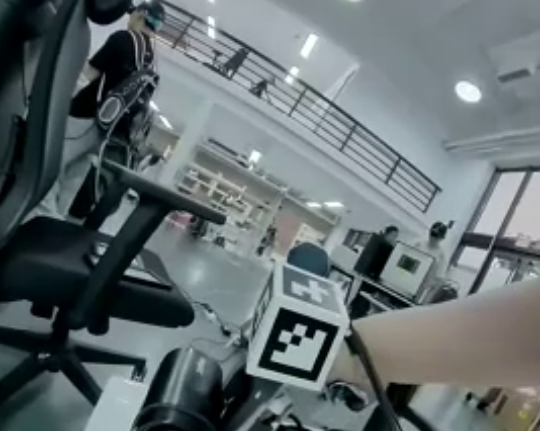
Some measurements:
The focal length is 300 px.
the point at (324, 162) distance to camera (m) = 5.85
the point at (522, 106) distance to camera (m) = 4.30
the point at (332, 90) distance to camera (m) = 5.98
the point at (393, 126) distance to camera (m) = 6.10
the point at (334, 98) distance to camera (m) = 5.96
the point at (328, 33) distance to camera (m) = 5.70
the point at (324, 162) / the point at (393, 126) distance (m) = 1.72
